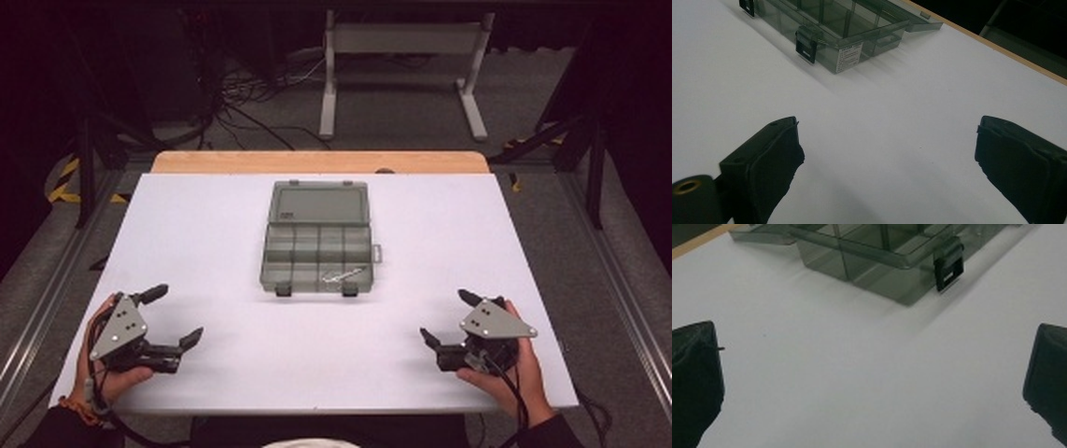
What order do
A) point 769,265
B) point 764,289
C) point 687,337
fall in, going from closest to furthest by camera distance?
point 687,337 < point 764,289 < point 769,265

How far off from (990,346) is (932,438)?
0.071 meters

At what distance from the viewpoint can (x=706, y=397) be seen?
0.083 m

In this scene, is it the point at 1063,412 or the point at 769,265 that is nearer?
the point at 1063,412

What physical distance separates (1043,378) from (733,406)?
167mm

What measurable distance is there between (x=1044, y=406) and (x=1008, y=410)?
81mm

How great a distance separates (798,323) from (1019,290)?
6.22 inches

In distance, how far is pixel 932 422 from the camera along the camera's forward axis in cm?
16.4

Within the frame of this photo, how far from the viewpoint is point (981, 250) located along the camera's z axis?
0.929 feet

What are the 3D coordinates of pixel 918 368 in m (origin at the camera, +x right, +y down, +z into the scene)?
(0.029, 0.019, 0.194)

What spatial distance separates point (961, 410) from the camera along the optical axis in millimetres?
168

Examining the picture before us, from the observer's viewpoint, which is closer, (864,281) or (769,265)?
(864,281)

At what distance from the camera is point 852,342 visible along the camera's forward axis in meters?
0.220

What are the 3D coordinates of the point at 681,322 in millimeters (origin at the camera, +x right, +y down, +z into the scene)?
(-161, -12, 274)

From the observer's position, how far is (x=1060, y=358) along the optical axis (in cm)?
8.2

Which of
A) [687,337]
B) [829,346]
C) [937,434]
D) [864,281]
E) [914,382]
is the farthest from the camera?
[864,281]

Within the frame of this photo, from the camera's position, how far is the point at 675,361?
7.2 cm

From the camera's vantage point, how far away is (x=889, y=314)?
9.34 inches

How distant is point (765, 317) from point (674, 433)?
0.197 metres

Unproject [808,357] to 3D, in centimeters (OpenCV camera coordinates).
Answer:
(-4.1, 1.4, 21.6)

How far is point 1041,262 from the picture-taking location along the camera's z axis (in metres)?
0.256

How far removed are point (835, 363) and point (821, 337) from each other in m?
0.029

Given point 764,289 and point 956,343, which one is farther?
point 764,289
